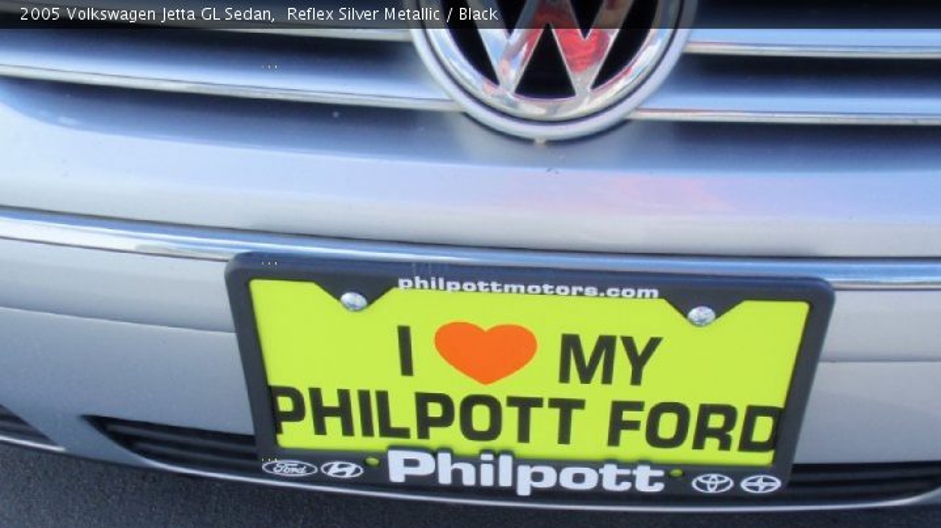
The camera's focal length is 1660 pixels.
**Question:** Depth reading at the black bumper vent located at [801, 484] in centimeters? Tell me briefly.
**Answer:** 97.8 cm.

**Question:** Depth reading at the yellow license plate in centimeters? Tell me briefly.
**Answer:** 90.2 cm.

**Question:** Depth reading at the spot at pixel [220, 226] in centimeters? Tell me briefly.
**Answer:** 88.0 cm.

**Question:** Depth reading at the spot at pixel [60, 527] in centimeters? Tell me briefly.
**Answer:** 118.0 cm.

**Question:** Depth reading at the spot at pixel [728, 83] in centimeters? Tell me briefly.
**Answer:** 87.4 cm.

